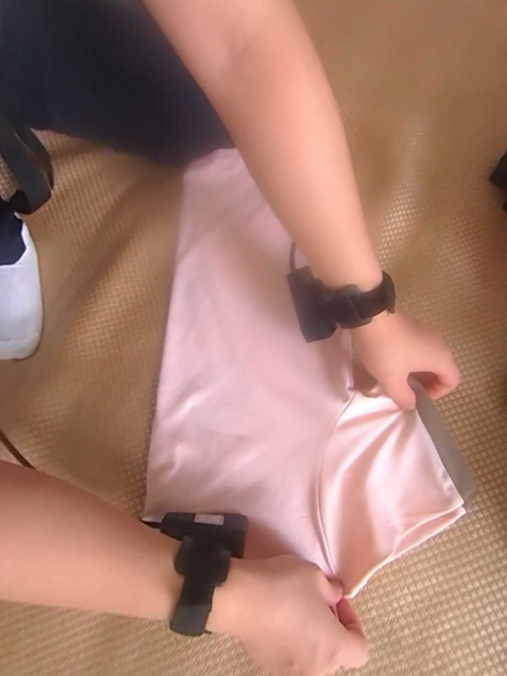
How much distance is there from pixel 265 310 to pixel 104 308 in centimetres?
18.7

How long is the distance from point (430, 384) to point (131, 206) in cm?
41.0

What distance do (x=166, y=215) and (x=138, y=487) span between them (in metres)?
0.314

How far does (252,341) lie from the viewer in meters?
0.380

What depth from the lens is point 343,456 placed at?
1.111 ft

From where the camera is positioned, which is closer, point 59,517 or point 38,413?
point 59,517

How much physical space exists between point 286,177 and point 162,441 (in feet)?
0.848

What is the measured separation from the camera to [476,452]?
35.3cm

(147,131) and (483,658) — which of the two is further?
(147,131)

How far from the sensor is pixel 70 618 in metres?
0.313

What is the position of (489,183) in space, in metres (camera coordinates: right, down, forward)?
(0.299, -0.196, 0.460)

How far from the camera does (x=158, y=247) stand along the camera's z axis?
44.2cm

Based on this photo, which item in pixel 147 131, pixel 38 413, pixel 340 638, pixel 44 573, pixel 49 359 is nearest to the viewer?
pixel 44 573

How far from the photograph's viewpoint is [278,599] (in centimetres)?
24.7

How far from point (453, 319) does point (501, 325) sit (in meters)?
0.051

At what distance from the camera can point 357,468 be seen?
335mm

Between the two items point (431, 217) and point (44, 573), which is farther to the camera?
point (431, 217)

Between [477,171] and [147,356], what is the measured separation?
1.547ft

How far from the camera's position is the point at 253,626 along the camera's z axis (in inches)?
9.54

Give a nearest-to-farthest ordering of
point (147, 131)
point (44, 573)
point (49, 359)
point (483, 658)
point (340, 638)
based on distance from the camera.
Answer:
1. point (44, 573)
2. point (340, 638)
3. point (483, 658)
4. point (49, 359)
5. point (147, 131)

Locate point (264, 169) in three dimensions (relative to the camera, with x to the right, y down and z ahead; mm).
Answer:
(8, -119, 257)

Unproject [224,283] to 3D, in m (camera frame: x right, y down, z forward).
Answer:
(-0.033, -0.061, 0.409)

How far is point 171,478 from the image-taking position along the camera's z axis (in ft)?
1.113
